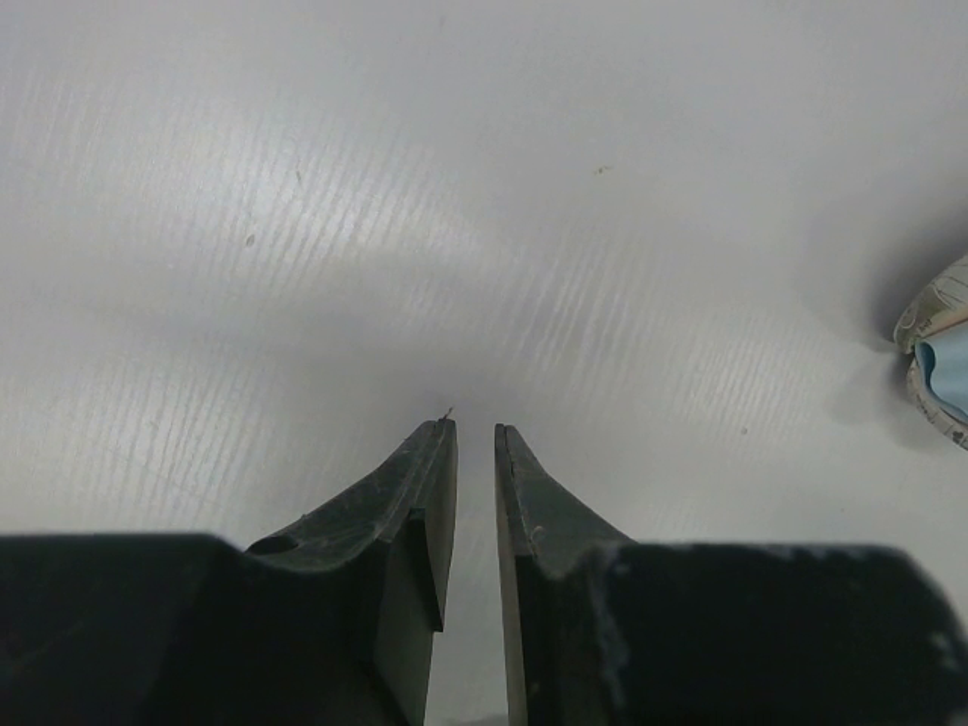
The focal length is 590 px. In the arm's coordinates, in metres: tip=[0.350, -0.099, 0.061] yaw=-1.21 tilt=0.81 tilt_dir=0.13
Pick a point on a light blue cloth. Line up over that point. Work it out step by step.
Light blue cloth: at (943, 354)
Going straight down, the gripper lands at: (443, 399)
Error right in the picture ≈ 0.190 m
Error up in the picture ≈ 0.014 m
Picture right, in the arm's axes = (cos(yaw), sin(yaw)) = (cos(-1.21), sin(-1.21)) = (0.353, -0.936)
Picture up, in the arm's axes = (-sin(yaw), cos(yaw)) = (0.936, 0.353)
Move = error right × picture right + error up × picture up = 0.190 × (0.353, -0.936) + 0.014 × (0.936, 0.353) = (0.080, -0.173) m
New position = tip + move = (0.350, -0.099) + (0.080, -0.173) = (0.430, -0.272) m
Distance to move = √(0.080² + (-0.173)²) = 0.191 m
Lined up before moving (within 0.02 m)? 0.191 ≥ 0.02, so no
